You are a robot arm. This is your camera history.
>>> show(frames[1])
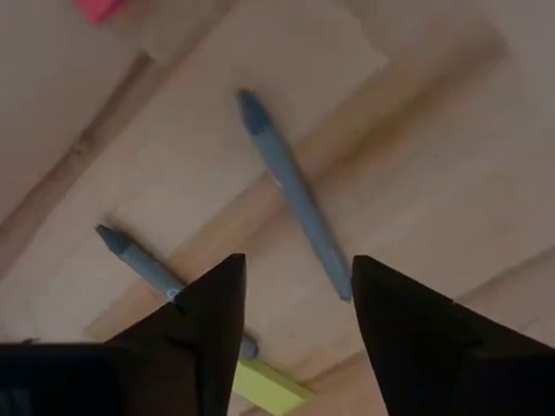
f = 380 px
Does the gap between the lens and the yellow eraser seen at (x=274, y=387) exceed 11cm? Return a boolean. True
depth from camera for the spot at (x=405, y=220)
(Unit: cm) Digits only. 13.7
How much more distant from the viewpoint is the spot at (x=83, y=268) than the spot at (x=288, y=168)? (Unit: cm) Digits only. 2.9
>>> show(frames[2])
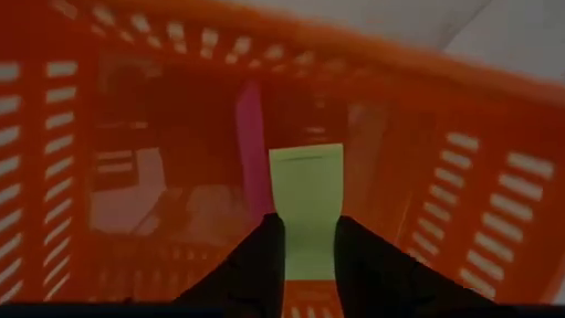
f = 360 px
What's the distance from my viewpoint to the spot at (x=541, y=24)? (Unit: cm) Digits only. 14.3
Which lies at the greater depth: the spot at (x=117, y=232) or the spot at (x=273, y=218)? spot at (x=117, y=232)
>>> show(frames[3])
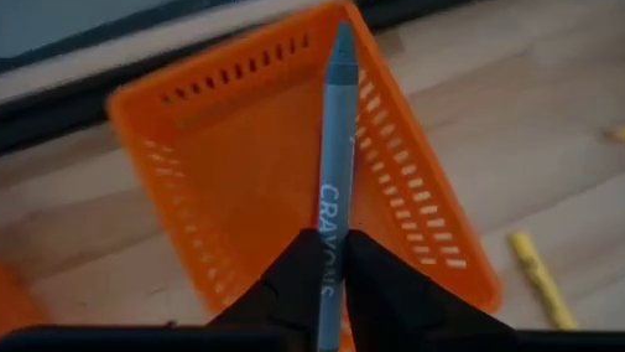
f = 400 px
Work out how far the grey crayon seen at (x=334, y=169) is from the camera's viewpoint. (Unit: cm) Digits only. 9.4
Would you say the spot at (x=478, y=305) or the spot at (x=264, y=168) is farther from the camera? spot at (x=264, y=168)
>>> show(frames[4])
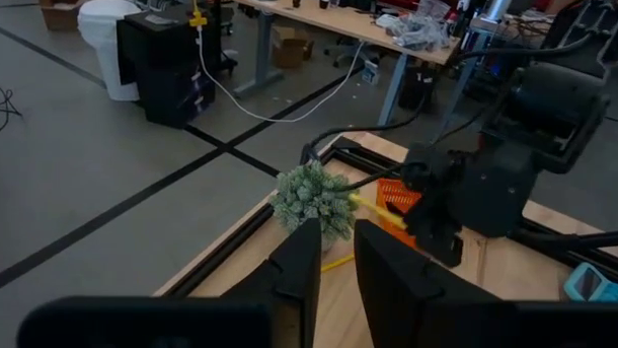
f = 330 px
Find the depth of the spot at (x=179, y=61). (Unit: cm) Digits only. 214.6
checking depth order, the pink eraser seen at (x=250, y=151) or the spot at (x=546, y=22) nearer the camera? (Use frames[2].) pink eraser seen at (x=250, y=151)
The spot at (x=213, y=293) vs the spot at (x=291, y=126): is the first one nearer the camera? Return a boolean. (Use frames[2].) True
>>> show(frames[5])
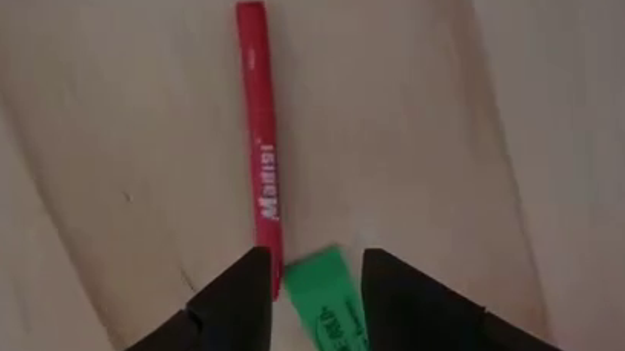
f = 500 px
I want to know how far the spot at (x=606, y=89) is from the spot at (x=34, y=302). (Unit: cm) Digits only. 19.4
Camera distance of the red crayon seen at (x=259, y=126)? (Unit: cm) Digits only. 14.5
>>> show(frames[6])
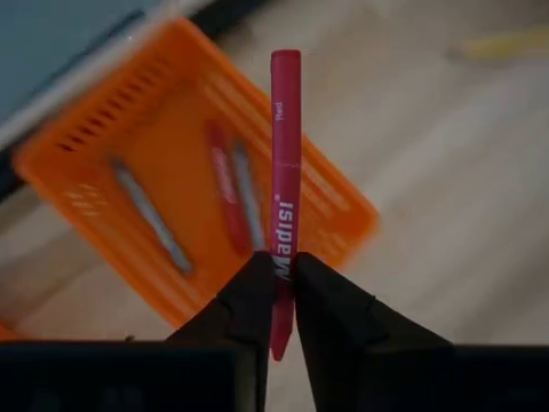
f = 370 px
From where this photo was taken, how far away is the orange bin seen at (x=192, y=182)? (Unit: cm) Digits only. 23.4
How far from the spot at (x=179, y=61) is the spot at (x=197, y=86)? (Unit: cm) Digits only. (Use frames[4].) 25.2
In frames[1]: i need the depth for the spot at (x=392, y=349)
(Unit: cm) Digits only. 8.0
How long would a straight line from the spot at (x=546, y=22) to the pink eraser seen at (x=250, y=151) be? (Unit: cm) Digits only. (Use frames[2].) 12.9
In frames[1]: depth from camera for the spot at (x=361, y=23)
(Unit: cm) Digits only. 10.6
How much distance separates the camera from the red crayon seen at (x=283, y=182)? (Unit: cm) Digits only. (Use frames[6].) 9.9
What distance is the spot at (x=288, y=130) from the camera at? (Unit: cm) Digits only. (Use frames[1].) 12.3
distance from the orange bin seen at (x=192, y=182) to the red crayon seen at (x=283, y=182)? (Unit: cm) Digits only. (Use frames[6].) 14.6
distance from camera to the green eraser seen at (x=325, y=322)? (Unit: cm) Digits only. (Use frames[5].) 16.2
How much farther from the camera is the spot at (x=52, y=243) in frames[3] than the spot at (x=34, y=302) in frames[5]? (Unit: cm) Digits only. 4.8
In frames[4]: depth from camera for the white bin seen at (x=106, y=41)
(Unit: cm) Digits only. 214.5
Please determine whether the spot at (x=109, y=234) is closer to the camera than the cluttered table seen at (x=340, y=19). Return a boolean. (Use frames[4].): True
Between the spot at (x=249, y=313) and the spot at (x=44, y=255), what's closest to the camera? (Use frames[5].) spot at (x=249, y=313)
